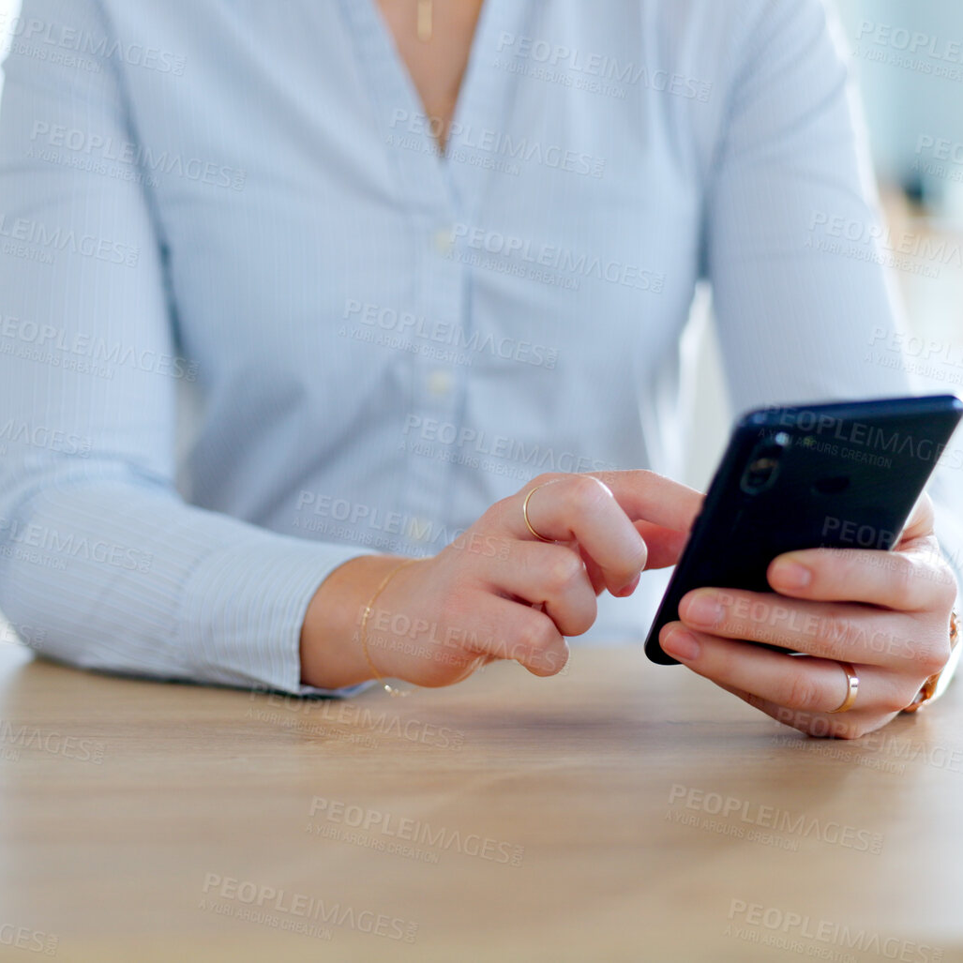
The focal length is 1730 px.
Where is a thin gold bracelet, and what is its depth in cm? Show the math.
Position in the image: (365, 629)
Edge pixels: (382, 687), (386, 572)
Apparent span = √((386 - 382)² + (687 - 572)²) = 115 px
Real span ≈ 4.7 cm
Depth = focal length · real span / apparent span = 1730 · 4.7 / 115 = 70.7 cm
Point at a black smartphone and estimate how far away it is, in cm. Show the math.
Position in the image: (806, 490)
Edge pixels: (646, 637), (960, 398)
Apparent span = √((960 - 646)² + (637 - 398)²) = 395 px
Real span ≈ 13.3 cm
Depth = focal length · real span / apparent span = 1730 · 13.3 / 395 = 58.3 cm
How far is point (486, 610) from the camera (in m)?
0.65
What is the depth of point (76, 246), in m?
0.88
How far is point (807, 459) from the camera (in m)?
0.57
